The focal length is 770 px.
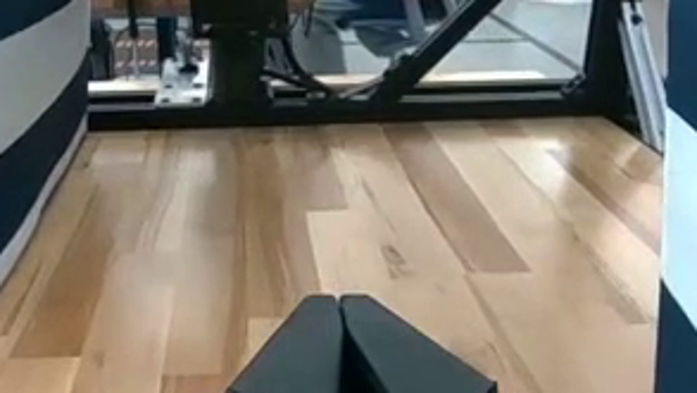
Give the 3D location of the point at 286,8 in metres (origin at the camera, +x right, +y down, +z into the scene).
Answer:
(-0.058, -0.171, 0.700)

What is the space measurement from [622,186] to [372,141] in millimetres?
215

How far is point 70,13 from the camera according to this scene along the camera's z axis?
0.54 meters

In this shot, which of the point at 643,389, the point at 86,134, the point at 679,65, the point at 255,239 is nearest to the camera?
the point at 679,65

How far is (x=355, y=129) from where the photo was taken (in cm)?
74.1

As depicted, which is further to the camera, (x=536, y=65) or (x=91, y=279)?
(x=536, y=65)

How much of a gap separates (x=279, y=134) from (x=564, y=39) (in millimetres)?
319

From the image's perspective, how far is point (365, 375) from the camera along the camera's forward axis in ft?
0.28

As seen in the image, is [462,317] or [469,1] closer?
[462,317]

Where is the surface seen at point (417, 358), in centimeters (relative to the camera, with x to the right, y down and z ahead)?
(0.7, 1.7, 8.4)

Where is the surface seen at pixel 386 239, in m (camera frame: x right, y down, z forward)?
(0.025, 0.029, 0.531)

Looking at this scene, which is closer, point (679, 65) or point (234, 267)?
point (679, 65)

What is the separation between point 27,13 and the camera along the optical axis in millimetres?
434

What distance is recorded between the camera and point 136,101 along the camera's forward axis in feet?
2.53

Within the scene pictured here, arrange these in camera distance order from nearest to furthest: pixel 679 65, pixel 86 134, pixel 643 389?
1. pixel 679 65
2. pixel 643 389
3. pixel 86 134

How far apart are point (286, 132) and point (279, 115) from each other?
2.9 cm

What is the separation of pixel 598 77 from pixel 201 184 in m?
0.42

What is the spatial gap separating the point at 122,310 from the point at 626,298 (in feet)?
0.97

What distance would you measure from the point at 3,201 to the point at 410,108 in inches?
17.14

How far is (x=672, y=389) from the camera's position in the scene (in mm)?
298

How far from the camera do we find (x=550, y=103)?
79.1 cm

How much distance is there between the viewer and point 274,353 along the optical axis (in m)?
0.08

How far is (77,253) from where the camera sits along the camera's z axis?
502 millimetres
